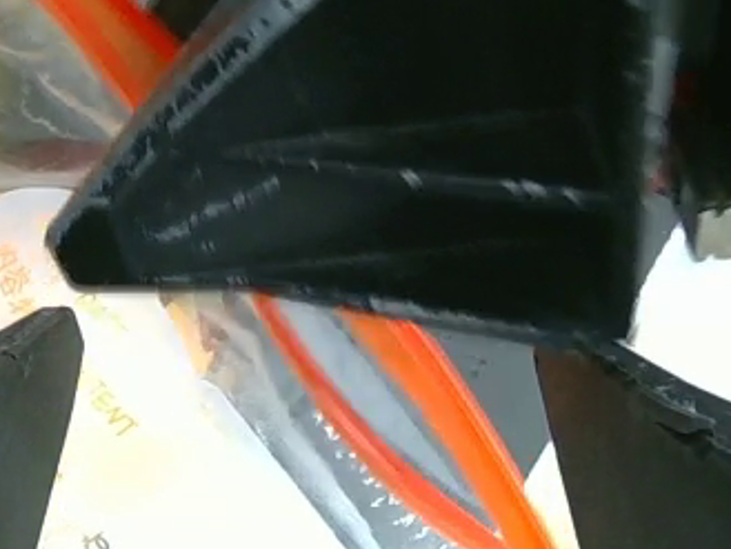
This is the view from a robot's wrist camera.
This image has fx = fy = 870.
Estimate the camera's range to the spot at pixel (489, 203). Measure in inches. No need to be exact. around 4 inches
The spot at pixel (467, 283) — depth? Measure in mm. around 115 millimetres
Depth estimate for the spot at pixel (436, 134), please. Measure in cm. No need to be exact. around 10 centimetres
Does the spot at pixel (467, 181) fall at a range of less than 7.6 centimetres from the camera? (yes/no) no
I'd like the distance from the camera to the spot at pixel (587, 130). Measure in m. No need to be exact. around 0.10 metres
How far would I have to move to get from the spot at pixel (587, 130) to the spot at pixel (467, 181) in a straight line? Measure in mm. around 16 millimetres
